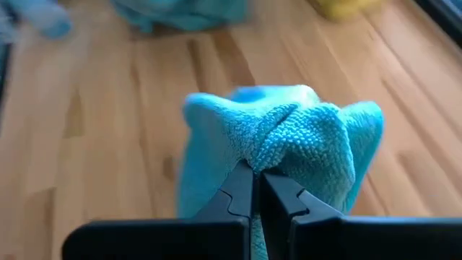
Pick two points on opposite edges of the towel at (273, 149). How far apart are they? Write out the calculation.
Real size ≈ 12.5 cm
Edge pixels: (185, 152), (377, 147)
Size in pixels = √((377 - 185)² + (152 - 147)²) = 192 px
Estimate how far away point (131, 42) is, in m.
0.421
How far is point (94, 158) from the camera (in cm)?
32.9
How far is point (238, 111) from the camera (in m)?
0.126
